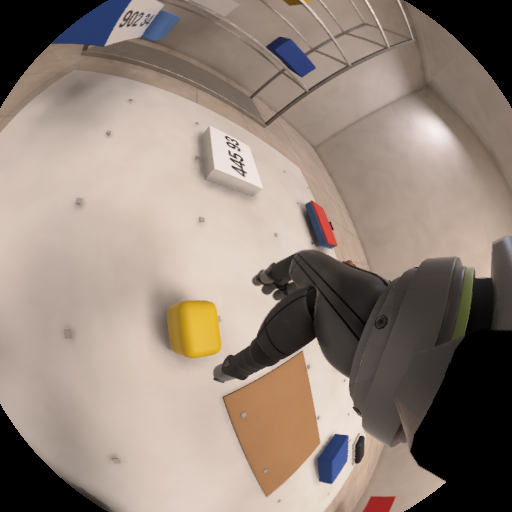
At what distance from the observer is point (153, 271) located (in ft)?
0.861

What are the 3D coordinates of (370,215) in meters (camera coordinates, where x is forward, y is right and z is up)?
(1.975, 1.510, 0.534)

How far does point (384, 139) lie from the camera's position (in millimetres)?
1714

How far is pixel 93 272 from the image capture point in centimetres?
18.6

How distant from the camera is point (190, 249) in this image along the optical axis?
0.330 metres

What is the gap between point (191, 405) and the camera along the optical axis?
209 millimetres

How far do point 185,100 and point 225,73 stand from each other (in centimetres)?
148.6

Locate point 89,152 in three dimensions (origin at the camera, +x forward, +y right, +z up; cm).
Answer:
(20.7, -34.5, 21.4)

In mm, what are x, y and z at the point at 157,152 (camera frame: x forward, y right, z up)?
(340, -242, 254)

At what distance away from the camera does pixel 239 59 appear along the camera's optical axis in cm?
103.1

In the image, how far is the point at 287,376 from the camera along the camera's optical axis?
0.372 meters

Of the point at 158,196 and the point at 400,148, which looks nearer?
the point at 158,196

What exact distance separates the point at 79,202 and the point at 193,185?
266 millimetres

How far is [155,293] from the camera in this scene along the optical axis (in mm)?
252

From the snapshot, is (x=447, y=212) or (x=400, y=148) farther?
(x=400, y=148)

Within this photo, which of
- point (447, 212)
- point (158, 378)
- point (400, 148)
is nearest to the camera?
point (158, 378)

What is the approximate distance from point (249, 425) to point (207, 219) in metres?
0.462

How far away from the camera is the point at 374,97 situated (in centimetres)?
147.3

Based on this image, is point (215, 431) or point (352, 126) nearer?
point (215, 431)

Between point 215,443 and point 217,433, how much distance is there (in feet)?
0.081

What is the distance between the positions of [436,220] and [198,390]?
2608mm

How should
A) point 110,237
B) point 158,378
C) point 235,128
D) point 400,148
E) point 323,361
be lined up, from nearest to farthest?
point 158,378 → point 110,237 → point 323,361 → point 235,128 → point 400,148

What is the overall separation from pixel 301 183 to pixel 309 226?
0.361 metres
